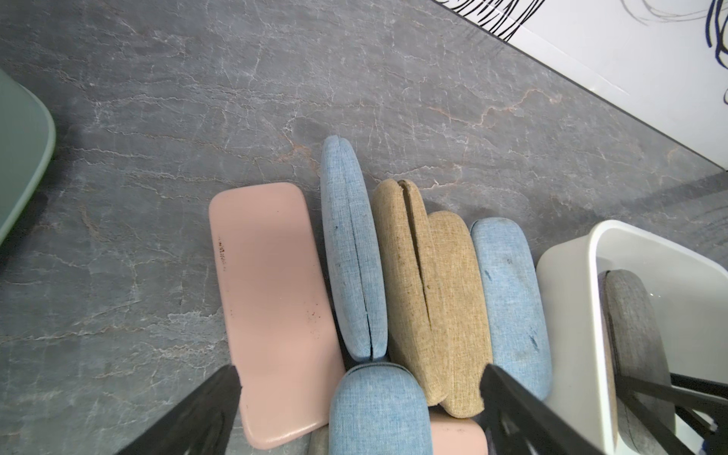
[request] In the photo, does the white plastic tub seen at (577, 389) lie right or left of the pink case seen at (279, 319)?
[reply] right
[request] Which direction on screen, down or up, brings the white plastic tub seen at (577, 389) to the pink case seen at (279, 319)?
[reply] up
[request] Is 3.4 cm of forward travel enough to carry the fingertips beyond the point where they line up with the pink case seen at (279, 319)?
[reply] No
